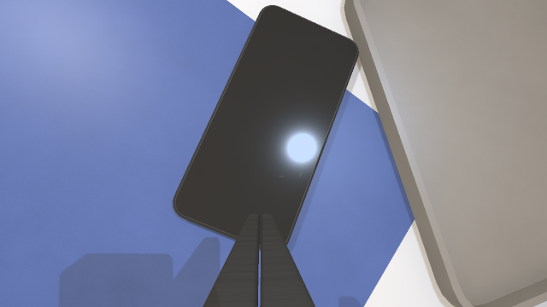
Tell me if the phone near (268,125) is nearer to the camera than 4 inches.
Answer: Nope
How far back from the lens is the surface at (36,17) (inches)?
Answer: Around 7.5 inches
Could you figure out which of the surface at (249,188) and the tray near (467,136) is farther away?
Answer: The tray near (467,136)
